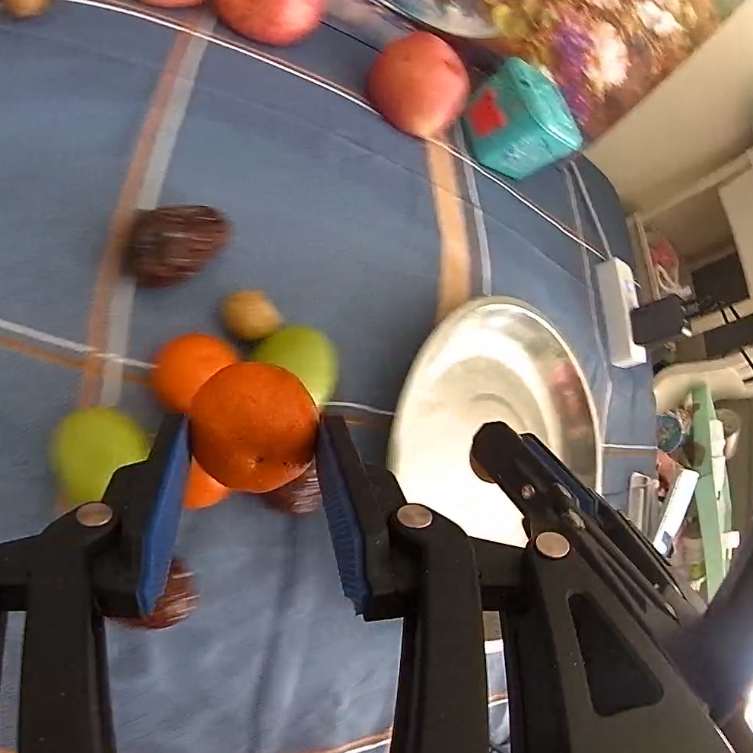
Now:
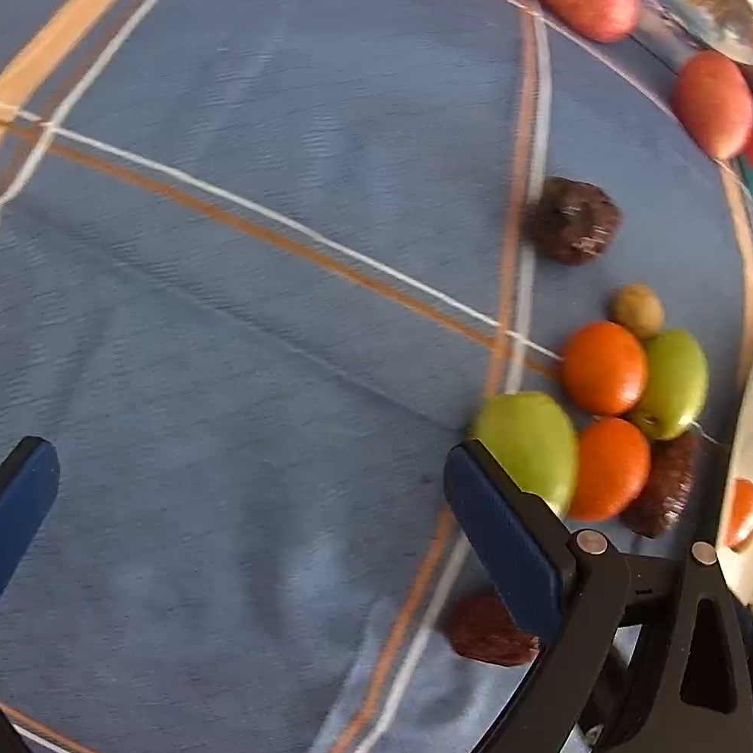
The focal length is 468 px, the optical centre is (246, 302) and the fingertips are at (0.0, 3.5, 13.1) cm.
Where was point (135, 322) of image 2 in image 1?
out of view
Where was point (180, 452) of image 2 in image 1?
out of view
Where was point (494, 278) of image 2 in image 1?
[88, 309]
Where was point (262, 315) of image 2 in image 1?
out of view
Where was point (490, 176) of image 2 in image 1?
[93, 217]
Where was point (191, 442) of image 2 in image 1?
out of view
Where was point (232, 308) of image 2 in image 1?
out of view
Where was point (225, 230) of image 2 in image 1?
out of view
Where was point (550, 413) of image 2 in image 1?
[102, 425]
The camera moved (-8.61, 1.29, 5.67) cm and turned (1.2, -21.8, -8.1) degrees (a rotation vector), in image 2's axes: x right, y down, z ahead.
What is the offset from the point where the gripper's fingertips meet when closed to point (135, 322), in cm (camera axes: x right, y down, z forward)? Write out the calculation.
In image 1: out of view, so can't triangulate
Estimated depth ≈ 14.8 cm
Right of the camera = (x − centre x) × depth ÷ focal length = (135 − 246) × 14.8 ÷ 468 = -3.5 cm
Down from the camera = (y − centre y) × depth ÷ focal length = (322 − 302) × 14.8 ÷ 468 = 0.6 cm
From the fingertips = (right, down, depth) − fingertips = (-3.5, 0.6, 14.8) − (0.0, 3.5, 13.1) = (-3.5, -2.9, 1.7) cm
Is that point where the fingertips would close? no
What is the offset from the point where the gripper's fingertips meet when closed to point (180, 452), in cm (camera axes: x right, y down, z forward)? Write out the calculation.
In image 1: out of view, so can't triangulate
Estimated depth ≈ 13.7 cm
Right of the camera ≈ -2.0 cm
Down from the camera ≈ 4.6 cm
From the fingertips = (right, down, depth) − fingertips = (-2.0, 4.6, 13.7) − (0.0, 3.5, 13.1) = (-2.0, 1.1, 0.6) cm
Is that point where the fingertips would close? maybe
